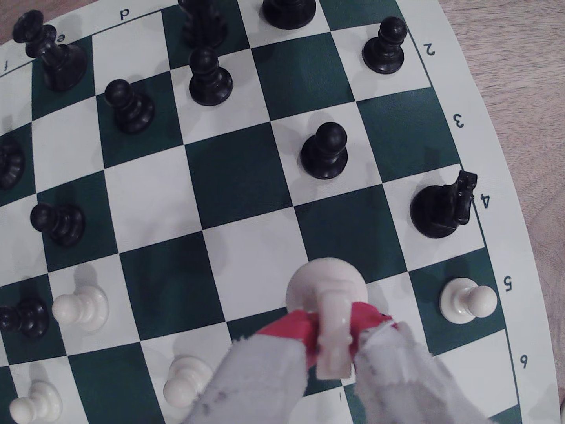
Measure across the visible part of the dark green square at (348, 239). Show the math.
Physical size ≈ 3.7 cm
Edge pixels: (306, 251), (394, 227)
Apparent size = sqrt((394 - 306)^2 + (251 - 227)^2) = 91 px
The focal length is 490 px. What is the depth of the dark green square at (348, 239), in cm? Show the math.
Depth = focal length * physical size / apparent size = 490 * 3.7 / 91 = 19.9 cm
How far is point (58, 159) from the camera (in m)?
0.192
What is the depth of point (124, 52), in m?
0.201
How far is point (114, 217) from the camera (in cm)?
18.9
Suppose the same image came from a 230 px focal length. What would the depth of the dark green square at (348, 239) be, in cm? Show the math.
Depth = focal length * physical size / apparent size = 230 * 3.7 / 91 = 9.4 cm
